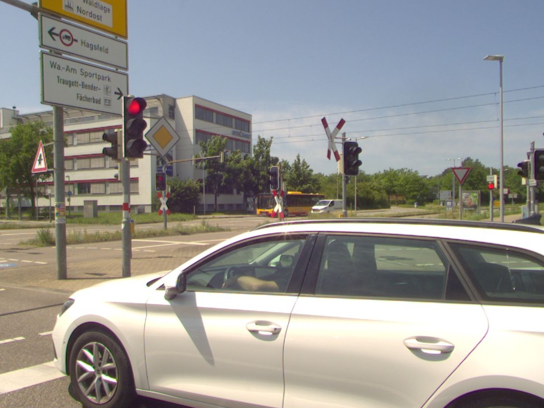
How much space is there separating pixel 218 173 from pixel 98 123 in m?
17.7

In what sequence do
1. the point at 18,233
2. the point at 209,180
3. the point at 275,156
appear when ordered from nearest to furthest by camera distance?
the point at 18,233 < the point at 209,180 < the point at 275,156

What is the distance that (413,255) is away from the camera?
9.06 feet

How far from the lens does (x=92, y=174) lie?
191 feet

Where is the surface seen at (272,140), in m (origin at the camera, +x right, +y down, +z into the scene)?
(-0.02, -8.92, 68.40)

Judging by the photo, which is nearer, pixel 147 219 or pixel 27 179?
pixel 147 219

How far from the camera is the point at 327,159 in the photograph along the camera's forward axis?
1351 cm

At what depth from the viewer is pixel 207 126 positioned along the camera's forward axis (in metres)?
63.3

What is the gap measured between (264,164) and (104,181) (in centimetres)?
2180

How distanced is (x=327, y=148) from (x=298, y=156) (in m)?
61.4

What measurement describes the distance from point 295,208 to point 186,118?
18.4 m

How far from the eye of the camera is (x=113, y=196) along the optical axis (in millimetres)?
56782

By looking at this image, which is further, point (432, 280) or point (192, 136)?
point (192, 136)

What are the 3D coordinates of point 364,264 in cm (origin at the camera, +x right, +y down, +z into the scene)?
(68, 43, 353)

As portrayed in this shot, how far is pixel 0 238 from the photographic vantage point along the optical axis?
75.0 ft

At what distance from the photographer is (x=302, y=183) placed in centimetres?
7364

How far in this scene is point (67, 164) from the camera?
59.9m

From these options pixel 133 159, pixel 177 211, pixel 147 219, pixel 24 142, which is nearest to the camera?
pixel 133 159

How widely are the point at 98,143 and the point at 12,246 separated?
42061 millimetres

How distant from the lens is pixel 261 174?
64.9m

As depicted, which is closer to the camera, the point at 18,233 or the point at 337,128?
the point at 337,128

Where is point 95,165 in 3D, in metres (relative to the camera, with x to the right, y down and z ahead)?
(-22.80, -4.75, 58.07)

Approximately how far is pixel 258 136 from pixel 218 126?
19.9 ft
